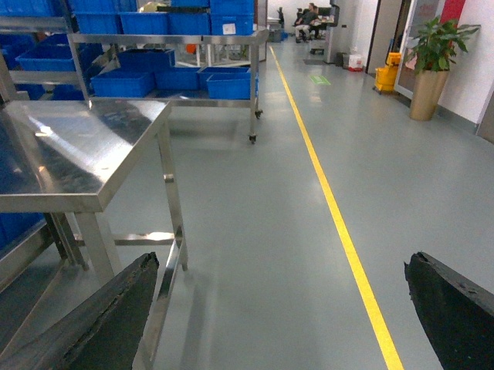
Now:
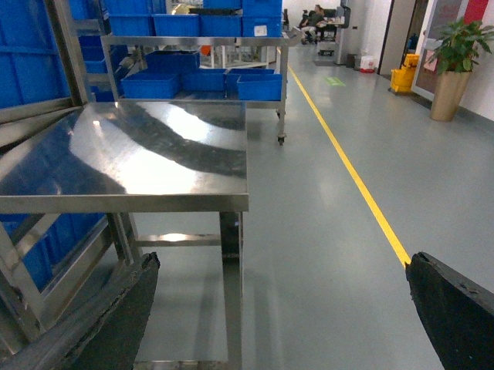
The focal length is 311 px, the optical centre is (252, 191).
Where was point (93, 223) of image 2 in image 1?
[32, 222]
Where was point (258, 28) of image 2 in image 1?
[227, 26]
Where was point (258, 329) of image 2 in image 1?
[190, 330]
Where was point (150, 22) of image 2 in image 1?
[117, 20]
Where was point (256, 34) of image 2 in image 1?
[225, 32]
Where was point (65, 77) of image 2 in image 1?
out of view
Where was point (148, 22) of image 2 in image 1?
[115, 20]
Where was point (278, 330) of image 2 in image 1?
[210, 331]
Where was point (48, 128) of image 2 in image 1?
out of view
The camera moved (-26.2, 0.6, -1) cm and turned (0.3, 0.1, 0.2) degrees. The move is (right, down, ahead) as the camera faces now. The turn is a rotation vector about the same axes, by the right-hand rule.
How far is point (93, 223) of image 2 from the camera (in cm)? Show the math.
Match in image 1: (32, 222)
Lens distortion: small
Without the rotation = (32, 222) rotated by (-0.3, -0.1, -0.2) degrees = (31, 224)
Parallax in x = 31 - 93 = -62 px
Pixels from centre = 31 - 252 = -221 px
Depth = (focal length × move right - pixels from centre × move ahead) / parallax = (311 × (-26.2) - (-221) × (-1)) / (-62) = (-8148.2 - 221) / (-62) = -8369.2 / (-62) = 135.0 cm
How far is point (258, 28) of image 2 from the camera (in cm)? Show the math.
Match in image 1: (227, 26)
Lens distortion: small
Without the rotation = (227, 26) rotated by (-0.3, -0.1, -0.2) degrees = (226, 28)
Parallax in x = 226 - 258 = -32 px
Pixels from centre = 226 - 252 = -26 px
Depth = (focal length × move right - pixels from centre × move ahead) / parallax = (311 × (-26.2) - (-26) × (-1)) / (-32) = (-8148.2 - 26) / (-32) = -8174.2 / (-32) = 255.4 cm
